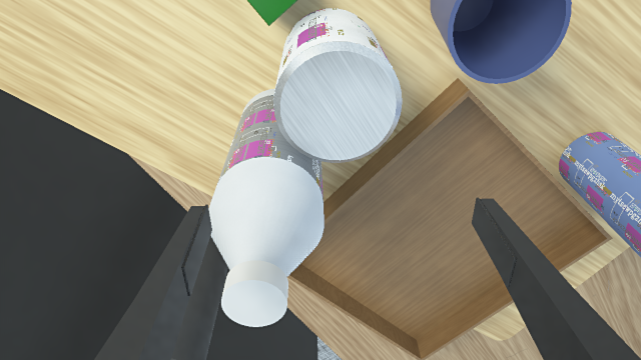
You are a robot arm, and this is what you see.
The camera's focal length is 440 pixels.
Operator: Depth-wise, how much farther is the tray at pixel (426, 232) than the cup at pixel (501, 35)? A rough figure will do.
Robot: Looks like 5 inches.
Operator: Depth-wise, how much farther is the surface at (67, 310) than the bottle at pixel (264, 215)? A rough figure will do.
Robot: Looks like 15 inches.
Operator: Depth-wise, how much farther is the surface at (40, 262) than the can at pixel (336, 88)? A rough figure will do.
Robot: Looks like 15 inches.
